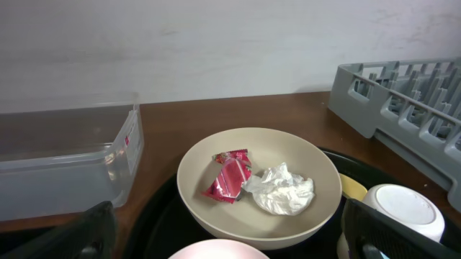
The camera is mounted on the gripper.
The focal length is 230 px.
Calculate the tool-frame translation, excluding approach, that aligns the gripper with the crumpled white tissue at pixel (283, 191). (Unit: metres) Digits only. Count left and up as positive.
[-0.065, -0.124]
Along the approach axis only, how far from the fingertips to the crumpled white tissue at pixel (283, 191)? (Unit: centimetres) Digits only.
15.7
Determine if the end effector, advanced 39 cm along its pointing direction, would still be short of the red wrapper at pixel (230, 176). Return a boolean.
false
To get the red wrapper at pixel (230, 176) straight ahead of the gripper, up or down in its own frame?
down
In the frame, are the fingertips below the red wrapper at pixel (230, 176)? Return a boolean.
true
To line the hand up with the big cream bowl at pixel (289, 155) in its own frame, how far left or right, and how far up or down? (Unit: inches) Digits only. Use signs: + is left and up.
[-3.6, -4.9]
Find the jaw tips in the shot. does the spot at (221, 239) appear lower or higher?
lower
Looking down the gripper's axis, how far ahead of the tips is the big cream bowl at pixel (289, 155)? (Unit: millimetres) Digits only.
240
